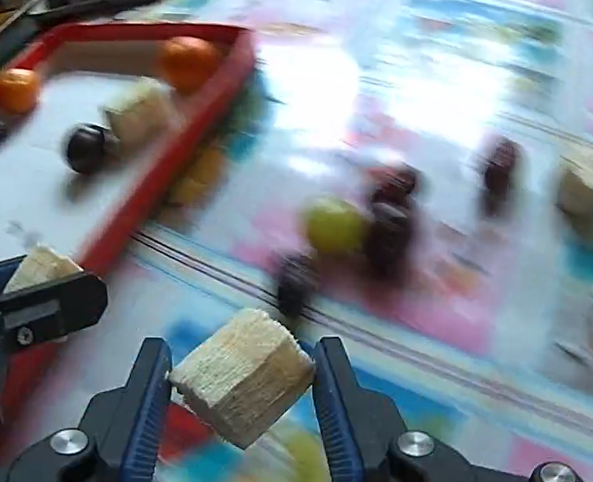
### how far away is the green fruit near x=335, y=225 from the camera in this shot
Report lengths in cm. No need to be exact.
20

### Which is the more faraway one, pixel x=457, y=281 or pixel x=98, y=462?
pixel x=457, y=281

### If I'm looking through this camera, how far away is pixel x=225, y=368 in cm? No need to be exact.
11

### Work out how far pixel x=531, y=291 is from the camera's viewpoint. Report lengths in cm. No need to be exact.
19

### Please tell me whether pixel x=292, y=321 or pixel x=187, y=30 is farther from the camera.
pixel x=187, y=30

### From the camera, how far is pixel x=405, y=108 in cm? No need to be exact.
26

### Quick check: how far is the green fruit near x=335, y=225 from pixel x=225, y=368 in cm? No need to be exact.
10

